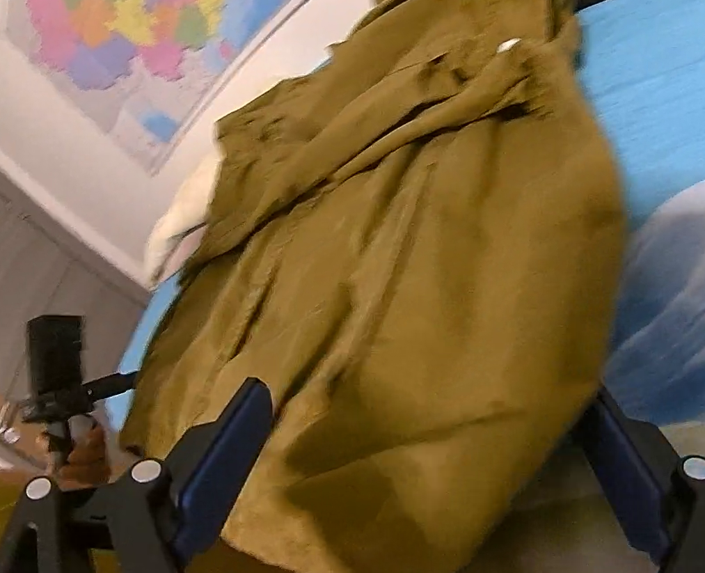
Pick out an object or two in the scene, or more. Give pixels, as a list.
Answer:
- olive coat [401,266]

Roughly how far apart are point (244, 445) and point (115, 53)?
884 millimetres

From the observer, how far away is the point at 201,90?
0.709 meters

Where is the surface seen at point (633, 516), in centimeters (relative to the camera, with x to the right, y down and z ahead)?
(5.1, 4.5, 6.0)

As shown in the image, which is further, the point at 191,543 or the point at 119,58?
the point at 119,58

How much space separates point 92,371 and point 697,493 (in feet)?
5.495

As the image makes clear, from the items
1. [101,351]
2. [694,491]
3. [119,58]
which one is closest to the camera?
[694,491]

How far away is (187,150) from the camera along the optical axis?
867mm

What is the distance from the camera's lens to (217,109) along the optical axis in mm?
741

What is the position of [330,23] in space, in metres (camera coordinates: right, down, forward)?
(-0.043, -0.370, 0.530)

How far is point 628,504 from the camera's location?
0.207 feet

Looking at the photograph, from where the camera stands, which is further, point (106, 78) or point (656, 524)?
point (106, 78)

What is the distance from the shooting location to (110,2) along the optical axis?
559 mm

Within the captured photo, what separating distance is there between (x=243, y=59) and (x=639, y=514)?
29.13 inches

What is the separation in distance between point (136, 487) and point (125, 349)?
1.634 meters

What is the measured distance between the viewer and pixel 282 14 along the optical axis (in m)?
0.535

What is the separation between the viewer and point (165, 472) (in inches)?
2.89

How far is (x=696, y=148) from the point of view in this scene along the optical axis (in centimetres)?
11.0
